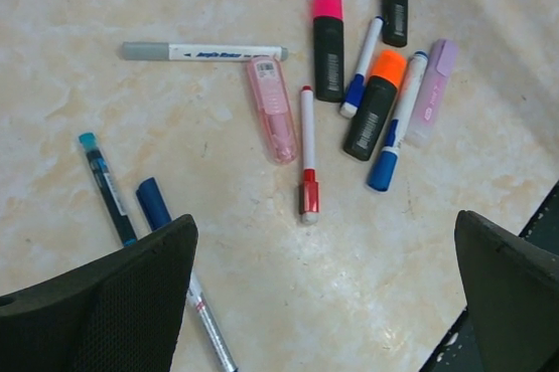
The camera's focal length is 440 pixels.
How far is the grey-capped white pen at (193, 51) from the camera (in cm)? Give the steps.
True size: about 12.4 cm
Opposite edges: (120, 51), (287, 52)
Size in the image = sqrt((287 - 120)^2 + (52 - 51)^2) = 167 px
Distance from the camera = focal length * true size / size in the image = 440 * 12.4 / 167 = 32.7 cm
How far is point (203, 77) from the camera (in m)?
0.330
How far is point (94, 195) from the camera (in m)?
0.278
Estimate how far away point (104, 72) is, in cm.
30.2
